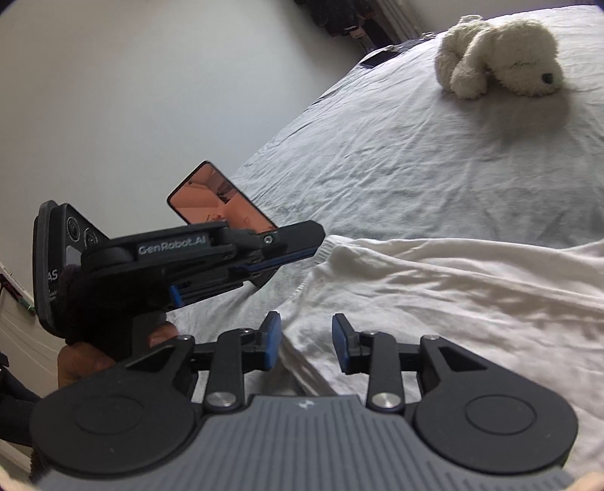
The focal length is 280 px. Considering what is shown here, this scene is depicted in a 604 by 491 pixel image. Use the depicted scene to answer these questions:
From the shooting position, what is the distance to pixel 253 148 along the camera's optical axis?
163.8cm

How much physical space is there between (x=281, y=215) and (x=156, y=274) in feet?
1.098

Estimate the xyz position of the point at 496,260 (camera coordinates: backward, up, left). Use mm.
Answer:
(-156, -6, -128)

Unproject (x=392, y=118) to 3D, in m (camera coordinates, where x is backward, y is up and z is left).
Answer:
(-0.458, 0.242, -0.162)

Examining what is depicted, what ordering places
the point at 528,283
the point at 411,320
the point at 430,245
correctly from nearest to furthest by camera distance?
1. the point at 528,283
2. the point at 411,320
3. the point at 430,245

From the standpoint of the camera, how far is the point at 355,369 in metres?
0.095

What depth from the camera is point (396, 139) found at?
38.3 centimetres

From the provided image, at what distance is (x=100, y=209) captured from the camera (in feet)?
3.783

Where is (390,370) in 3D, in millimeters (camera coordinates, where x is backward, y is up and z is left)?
(-69, -33, -24)

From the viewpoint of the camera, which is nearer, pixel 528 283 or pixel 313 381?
pixel 528 283

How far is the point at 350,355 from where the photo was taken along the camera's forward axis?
0.093m

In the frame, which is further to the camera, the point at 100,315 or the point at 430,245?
the point at 430,245

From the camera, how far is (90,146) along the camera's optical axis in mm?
1082

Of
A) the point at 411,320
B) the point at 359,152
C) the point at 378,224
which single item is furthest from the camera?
the point at 359,152

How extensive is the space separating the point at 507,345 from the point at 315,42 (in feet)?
7.962

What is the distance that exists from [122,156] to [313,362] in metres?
1.507

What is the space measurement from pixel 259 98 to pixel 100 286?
1.829 m

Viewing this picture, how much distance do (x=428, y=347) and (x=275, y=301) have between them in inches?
8.97

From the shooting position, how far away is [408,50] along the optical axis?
986mm

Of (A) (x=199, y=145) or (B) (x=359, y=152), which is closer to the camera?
(B) (x=359, y=152)

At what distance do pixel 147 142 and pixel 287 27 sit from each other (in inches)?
55.52

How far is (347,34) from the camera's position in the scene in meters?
1.899

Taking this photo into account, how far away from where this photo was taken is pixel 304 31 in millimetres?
1751
